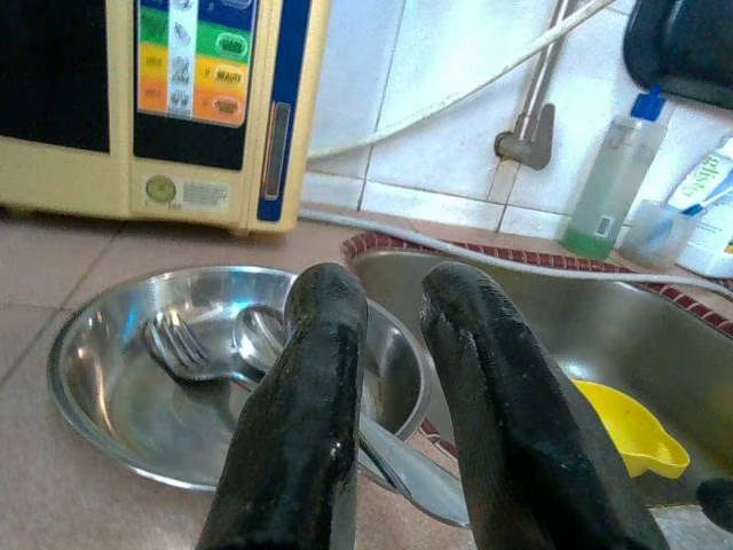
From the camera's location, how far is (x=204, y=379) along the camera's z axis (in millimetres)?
222

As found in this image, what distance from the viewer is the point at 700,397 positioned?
48.7 centimetres

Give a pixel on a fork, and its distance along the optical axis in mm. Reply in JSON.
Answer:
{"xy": [184, 346], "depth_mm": 230}

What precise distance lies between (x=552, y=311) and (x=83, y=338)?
18.95 inches

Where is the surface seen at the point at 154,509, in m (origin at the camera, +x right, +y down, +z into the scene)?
(-0.078, 0.084, 0.163)

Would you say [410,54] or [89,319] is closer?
[89,319]

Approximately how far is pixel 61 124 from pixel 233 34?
120mm

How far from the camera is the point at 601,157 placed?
0.55 m

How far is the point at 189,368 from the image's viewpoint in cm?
22.2

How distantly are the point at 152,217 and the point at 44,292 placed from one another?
9.0 centimetres

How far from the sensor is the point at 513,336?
72 millimetres

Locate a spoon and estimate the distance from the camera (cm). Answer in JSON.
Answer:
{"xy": [258, 335], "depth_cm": 24.2}

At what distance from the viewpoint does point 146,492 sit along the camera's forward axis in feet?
0.55

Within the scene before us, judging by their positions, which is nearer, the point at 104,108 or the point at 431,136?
the point at 104,108

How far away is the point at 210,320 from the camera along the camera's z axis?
250 mm

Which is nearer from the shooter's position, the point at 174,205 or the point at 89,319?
the point at 89,319

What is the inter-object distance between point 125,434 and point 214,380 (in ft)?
0.16

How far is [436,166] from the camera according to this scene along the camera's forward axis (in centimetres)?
53.7

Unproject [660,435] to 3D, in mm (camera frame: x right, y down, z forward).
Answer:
(279, 155, 442)
